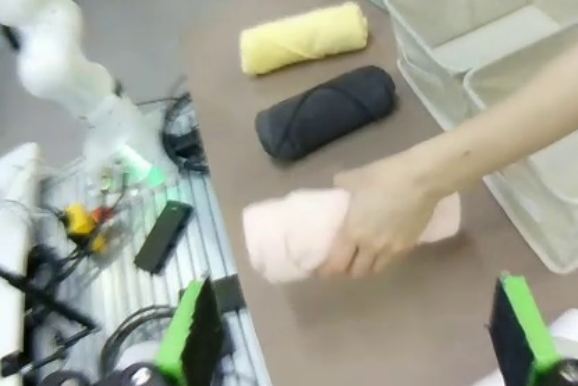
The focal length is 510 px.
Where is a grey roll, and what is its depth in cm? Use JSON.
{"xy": [354, 99], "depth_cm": 71.5}
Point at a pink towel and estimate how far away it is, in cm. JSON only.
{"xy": [290, 230], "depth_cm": 48.6}
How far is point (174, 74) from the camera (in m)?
2.515
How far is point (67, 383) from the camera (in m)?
0.088
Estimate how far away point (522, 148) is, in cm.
43.4
